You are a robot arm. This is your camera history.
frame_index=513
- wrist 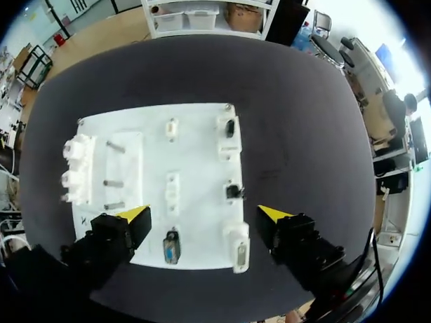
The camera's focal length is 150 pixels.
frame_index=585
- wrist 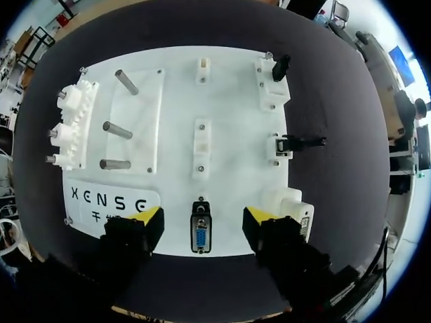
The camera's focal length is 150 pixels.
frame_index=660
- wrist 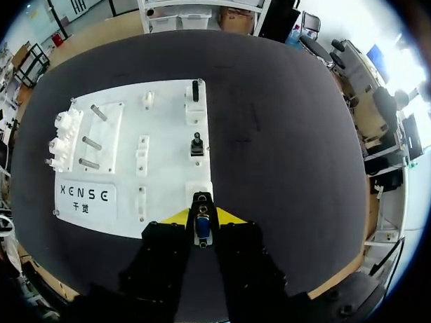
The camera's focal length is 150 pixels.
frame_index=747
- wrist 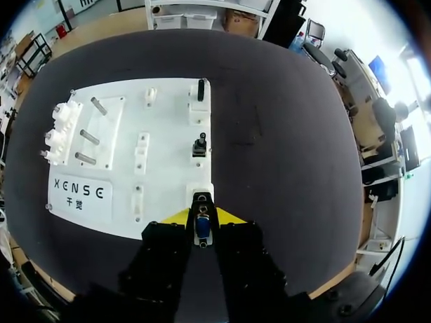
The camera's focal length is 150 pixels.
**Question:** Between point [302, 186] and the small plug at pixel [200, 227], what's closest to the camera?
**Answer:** The small plug at pixel [200, 227]

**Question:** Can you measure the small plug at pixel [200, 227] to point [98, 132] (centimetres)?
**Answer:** 20.4cm

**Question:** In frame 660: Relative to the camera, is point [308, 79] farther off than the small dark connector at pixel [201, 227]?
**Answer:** Yes

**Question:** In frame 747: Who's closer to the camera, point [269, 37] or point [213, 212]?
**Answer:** Point [213, 212]

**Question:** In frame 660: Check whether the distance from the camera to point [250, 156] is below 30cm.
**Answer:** Yes

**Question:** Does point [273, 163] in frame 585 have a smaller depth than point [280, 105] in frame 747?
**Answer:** Yes

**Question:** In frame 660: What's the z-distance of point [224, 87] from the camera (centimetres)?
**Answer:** 24.4cm

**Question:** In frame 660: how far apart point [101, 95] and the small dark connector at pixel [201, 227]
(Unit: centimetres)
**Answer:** 29.1cm

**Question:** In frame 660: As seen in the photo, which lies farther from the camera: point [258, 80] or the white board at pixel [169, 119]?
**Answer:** Point [258, 80]

